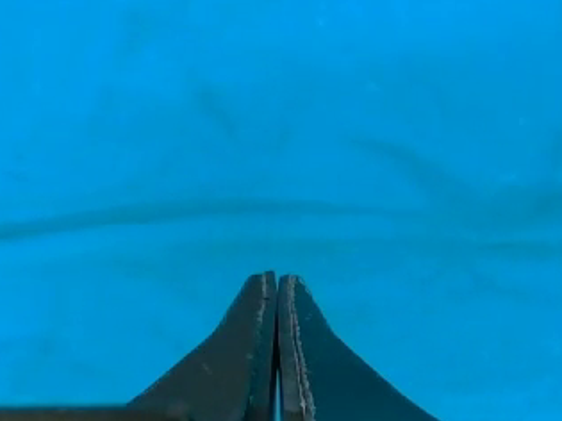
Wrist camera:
If I drew a straight line from the surface at <448, 291> to the surface at <477, 184>, how long would it be?
3.7cm
For this image, determine the depth of the surface at <477, 184>.
22.8cm
Let me know whether the surface at <423, 172> is farther from the camera than 49cm.
No
What's the distance to the surface at <40, 259> from the camera position?
24.5cm
what is distance between the surface at <452, 346> and the surface at <63, 107>
15.4cm
Distance of the surface at <40, 259> relative to the surface at <243, 379>?
17.5cm
